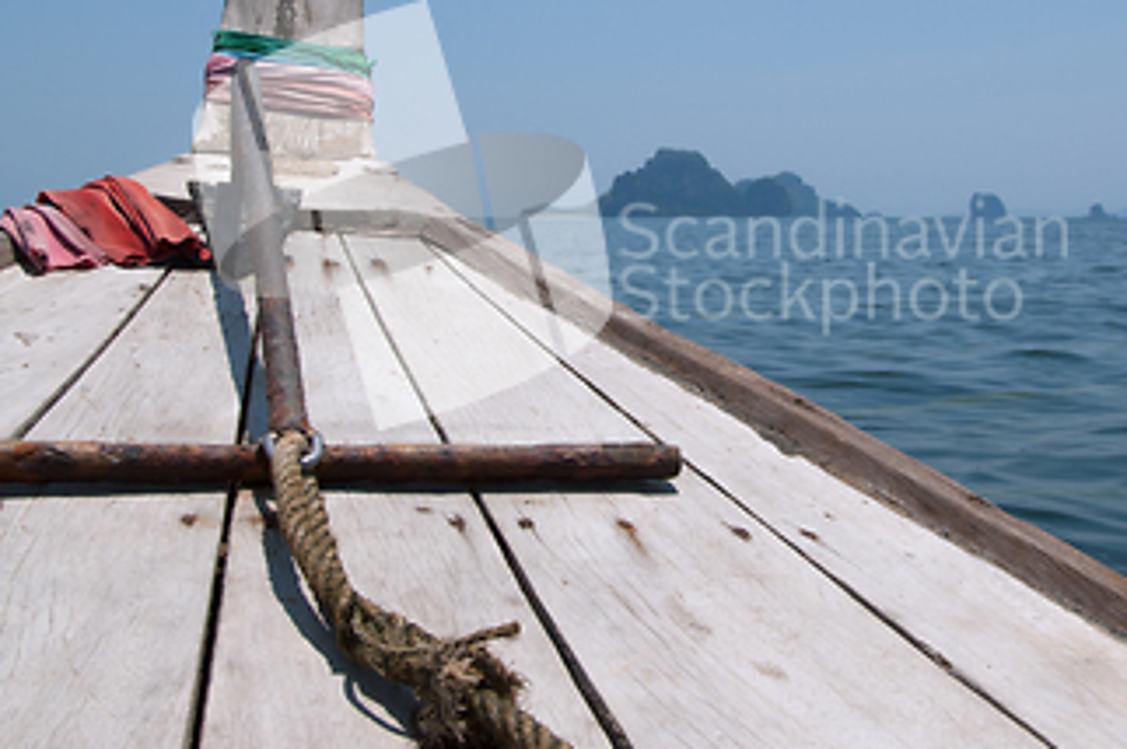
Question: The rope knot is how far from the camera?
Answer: approx. 95 centimetres

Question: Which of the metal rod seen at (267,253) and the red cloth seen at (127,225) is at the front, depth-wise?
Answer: the metal rod

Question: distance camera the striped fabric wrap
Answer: approx. 251 centimetres

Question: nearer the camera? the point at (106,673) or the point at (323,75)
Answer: the point at (106,673)

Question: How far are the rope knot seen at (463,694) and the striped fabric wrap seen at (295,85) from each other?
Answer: approx. 173 centimetres

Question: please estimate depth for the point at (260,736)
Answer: approx. 96 centimetres

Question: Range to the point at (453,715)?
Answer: approx. 95 centimetres

